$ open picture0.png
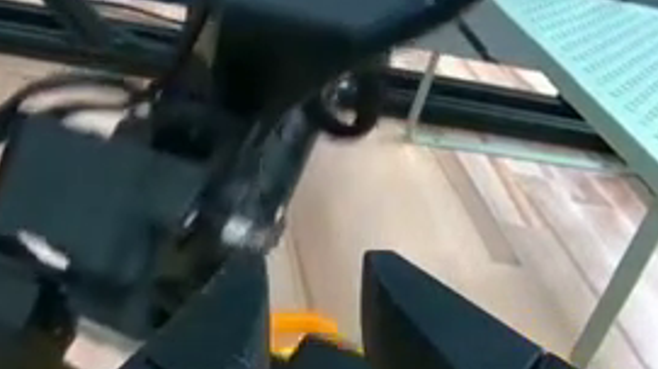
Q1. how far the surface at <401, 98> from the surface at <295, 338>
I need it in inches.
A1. 13.6

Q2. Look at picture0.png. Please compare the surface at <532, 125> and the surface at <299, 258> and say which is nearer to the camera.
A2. surface at <299, 258>

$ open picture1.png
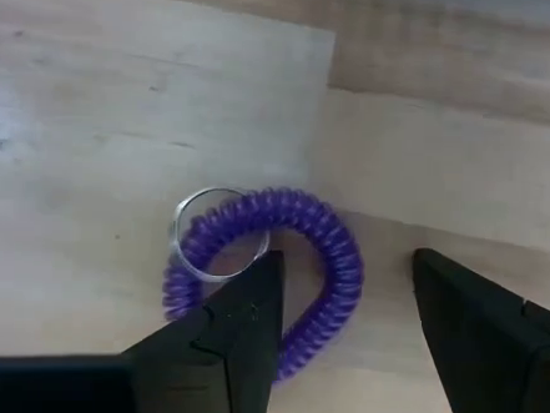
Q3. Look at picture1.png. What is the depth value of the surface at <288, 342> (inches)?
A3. 4.2

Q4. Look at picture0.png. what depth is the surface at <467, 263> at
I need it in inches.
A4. 21.6

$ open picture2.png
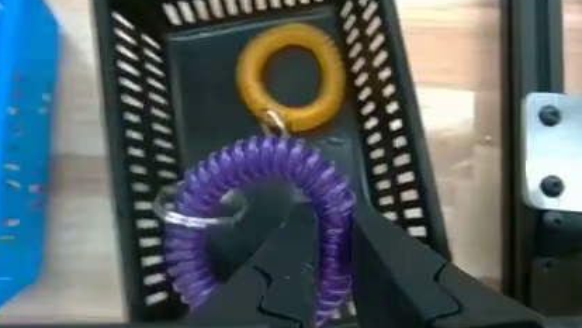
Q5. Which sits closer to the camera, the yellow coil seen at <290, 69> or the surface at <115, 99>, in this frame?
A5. surface at <115, 99>

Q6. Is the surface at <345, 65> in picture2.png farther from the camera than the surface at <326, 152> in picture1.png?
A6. yes

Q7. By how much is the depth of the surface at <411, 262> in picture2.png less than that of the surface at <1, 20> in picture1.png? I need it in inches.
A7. 1.2

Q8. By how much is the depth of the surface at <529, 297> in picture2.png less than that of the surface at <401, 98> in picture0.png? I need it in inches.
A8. 21.1

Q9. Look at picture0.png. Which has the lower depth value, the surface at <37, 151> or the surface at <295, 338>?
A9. surface at <37, 151>

